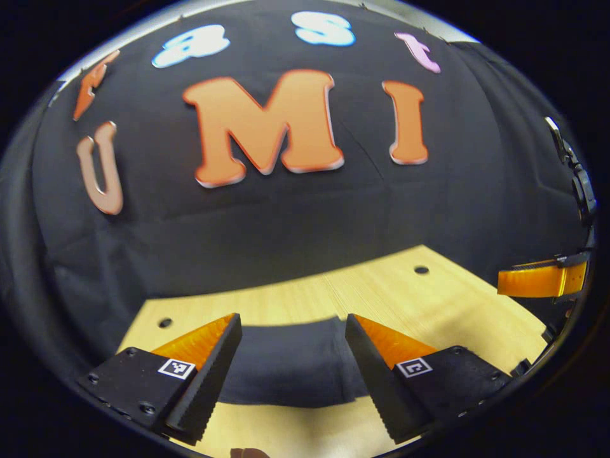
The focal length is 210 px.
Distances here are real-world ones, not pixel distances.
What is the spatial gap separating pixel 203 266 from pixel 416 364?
606 millimetres

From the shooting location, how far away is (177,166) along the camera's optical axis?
1.280ft

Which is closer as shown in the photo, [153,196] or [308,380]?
[308,380]

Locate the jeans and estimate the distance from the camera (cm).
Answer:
[292, 362], 34.7 cm

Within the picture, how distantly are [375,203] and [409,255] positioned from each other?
12.91 inches

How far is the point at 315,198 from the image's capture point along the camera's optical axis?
0.517 meters

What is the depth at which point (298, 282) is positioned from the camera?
66.5 cm

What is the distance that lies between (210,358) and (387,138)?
596mm

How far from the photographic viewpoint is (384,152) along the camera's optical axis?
49.0 cm

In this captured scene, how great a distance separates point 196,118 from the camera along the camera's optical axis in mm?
342

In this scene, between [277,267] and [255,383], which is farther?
[277,267]

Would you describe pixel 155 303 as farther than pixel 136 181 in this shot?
Yes

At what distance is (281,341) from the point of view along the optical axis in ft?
1.356

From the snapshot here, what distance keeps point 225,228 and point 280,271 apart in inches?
9.29

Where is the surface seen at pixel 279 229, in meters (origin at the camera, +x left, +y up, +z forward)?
(0.069, -0.003, 0.542)

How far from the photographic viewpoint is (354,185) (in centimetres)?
52.2

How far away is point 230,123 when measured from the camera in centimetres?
36.2

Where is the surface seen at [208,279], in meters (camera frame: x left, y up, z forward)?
(0.307, -0.183, 0.577)
